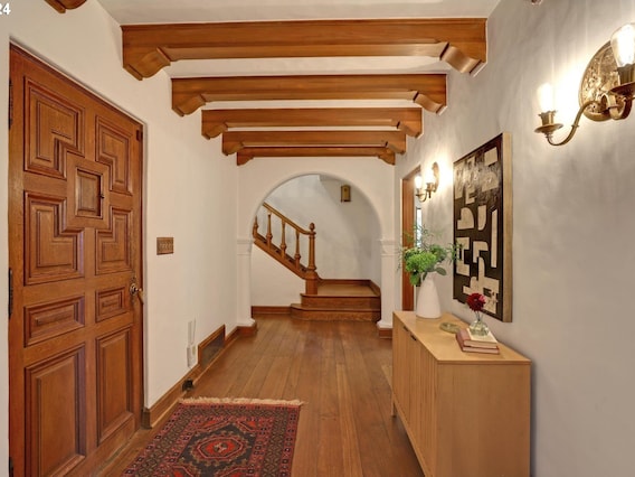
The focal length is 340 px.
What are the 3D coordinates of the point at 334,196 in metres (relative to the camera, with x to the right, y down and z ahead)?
(0.39, -0.94, 7.70)

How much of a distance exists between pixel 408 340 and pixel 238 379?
1.96m

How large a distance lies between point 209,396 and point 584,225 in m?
2.98

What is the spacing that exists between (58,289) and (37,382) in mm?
437

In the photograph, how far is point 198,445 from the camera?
92.1 inches

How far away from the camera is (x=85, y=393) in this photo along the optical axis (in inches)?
76.6

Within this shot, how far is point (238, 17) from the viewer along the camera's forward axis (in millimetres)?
2101

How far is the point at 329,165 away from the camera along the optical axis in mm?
5148

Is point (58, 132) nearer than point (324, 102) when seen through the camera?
Yes

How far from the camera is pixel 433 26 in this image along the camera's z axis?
2.10 metres

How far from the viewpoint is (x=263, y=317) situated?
617 cm

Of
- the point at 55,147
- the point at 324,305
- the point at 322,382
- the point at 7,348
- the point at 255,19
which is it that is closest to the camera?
the point at 7,348

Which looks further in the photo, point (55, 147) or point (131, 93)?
point (131, 93)

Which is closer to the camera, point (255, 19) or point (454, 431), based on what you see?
point (454, 431)

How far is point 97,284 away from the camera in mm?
2051

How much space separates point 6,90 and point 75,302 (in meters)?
1.07

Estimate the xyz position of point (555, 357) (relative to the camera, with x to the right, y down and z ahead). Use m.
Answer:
(0.99, 0.50, 1.44)

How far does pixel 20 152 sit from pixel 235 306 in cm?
374

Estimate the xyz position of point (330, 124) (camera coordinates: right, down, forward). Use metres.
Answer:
(0.14, -1.22, 3.70)

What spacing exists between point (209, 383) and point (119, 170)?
2139 mm

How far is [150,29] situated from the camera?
2176 mm

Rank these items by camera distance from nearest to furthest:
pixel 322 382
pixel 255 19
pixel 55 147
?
pixel 55 147
pixel 255 19
pixel 322 382

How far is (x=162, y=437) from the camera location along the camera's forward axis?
7.93 ft
